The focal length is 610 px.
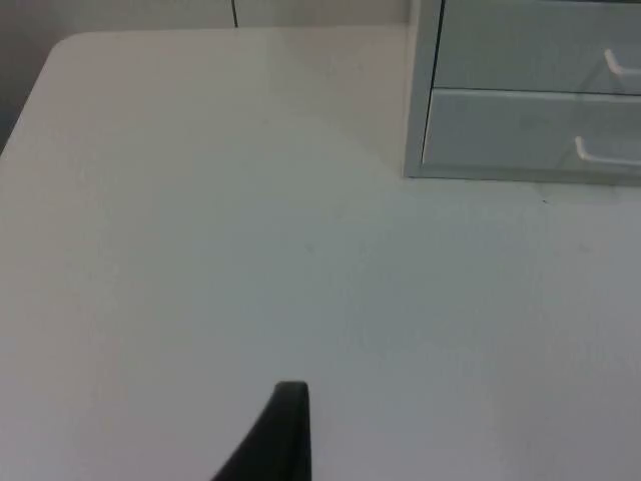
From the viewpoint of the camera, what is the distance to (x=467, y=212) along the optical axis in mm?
543

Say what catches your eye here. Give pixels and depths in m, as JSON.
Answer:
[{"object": "cabinet", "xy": [521, 119], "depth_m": 0.510}]

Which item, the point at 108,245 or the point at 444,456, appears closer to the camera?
the point at 444,456

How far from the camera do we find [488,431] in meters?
0.411

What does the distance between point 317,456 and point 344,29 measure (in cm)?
53.6

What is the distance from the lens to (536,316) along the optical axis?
468 millimetres

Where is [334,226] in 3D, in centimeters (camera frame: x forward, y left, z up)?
(53.6, -0.8, 2.2)

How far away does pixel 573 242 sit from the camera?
51.8 cm

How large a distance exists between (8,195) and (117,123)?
13.1 centimetres

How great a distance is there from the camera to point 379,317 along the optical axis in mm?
473

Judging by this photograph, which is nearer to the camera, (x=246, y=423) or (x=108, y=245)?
(x=246, y=423)

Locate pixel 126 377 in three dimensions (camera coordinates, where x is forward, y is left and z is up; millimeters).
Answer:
(444, 142, -90)

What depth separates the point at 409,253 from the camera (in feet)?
1.687

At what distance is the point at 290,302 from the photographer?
1.586 ft

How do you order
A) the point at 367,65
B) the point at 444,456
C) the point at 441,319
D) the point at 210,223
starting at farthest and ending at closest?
the point at 367,65 > the point at 210,223 > the point at 441,319 > the point at 444,456

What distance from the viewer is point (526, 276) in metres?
0.494

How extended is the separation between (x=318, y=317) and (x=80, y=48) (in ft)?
1.596

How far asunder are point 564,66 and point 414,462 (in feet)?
1.034
